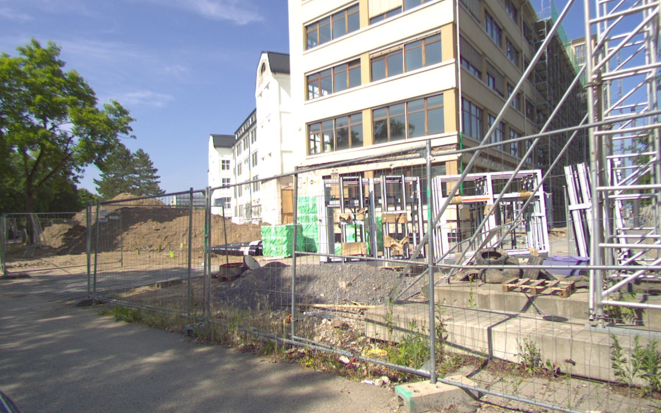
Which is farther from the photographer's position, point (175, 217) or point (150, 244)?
point (175, 217)

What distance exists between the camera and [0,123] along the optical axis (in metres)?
21.5

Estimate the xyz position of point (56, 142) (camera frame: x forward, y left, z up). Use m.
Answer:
(23.08, 16.37, 3.73)

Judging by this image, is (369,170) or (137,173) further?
(137,173)

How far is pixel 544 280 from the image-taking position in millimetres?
5737

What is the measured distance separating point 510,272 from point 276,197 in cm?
3763

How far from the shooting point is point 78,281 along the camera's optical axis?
37.9ft

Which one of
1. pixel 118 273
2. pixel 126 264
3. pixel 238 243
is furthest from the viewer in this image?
pixel 238 243

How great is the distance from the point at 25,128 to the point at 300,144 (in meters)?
17.5

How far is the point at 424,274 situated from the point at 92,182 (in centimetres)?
8521

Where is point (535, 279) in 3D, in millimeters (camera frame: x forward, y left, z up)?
(5885, -3020, -1049)

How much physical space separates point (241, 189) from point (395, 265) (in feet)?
229

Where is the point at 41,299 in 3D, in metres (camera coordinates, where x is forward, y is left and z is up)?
(8.39, 6.32, -1.99)

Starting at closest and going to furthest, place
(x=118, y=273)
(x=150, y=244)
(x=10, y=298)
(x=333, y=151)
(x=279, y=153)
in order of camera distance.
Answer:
(x=10, y=298) → (x=118, y=273) → (x=150, y=244) → (x=333, y=151) → (x=279, y=153)

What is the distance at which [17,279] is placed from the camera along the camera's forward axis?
11.8m

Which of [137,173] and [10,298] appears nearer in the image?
[10,298]

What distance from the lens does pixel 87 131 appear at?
2076 cm

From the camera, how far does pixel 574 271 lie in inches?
270

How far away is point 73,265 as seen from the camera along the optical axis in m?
14.9

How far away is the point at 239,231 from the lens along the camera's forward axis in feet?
66.0

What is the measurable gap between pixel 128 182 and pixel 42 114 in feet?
190

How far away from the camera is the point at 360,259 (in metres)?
9.80

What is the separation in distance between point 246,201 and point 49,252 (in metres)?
51.7
